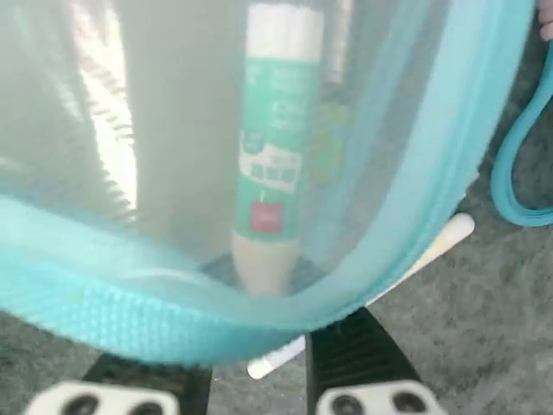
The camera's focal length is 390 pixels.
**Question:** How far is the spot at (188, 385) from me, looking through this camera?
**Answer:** The depth is 79 millimetres.

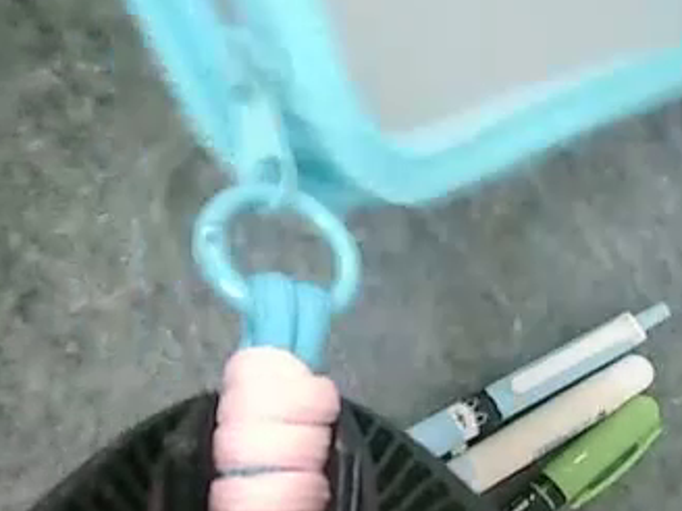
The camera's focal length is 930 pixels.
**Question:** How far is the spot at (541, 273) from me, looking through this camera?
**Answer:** The depth is 282 millimetres.

